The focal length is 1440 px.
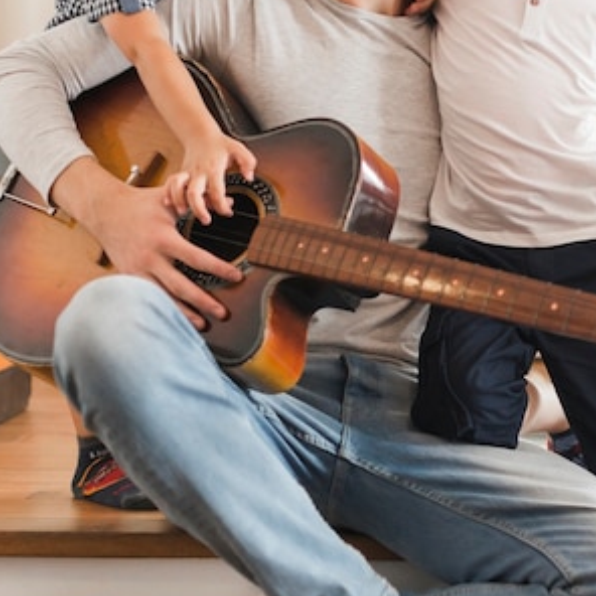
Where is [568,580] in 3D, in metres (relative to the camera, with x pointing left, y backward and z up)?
(-0.27, -1.45, -0.28)

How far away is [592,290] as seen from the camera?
1604mm

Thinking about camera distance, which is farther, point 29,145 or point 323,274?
point 29,145

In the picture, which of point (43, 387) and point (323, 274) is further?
point (43, 387)

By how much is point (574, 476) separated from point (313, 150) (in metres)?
0.45

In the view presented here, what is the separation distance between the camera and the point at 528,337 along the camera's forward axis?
1.59 metres

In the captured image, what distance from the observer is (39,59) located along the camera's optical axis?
5.76 feet

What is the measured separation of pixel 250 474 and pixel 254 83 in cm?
51

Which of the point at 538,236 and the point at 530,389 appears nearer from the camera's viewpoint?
the point at 538,236

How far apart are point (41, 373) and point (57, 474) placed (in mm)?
483

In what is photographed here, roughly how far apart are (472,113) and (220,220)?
0.32 meters

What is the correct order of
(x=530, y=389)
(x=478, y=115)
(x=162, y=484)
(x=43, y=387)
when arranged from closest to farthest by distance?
(x=162, y=484), (x=478, y=115), (x=530, y=389), (x=43, y=387)

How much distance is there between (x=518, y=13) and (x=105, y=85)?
1.68 ft

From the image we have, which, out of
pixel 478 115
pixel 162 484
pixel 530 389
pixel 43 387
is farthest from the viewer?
pixel 43 387

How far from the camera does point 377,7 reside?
173cm

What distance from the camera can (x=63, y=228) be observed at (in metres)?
1.70

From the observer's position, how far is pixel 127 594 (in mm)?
1720

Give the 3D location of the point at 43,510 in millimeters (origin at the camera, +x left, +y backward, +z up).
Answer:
(316, -1836, -264)

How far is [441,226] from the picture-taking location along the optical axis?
1648mm

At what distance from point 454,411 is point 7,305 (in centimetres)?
54

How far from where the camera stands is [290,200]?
152cm

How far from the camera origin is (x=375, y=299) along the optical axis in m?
1.69

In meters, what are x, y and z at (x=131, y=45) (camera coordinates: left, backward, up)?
(0.19, -1.64, 0.29)
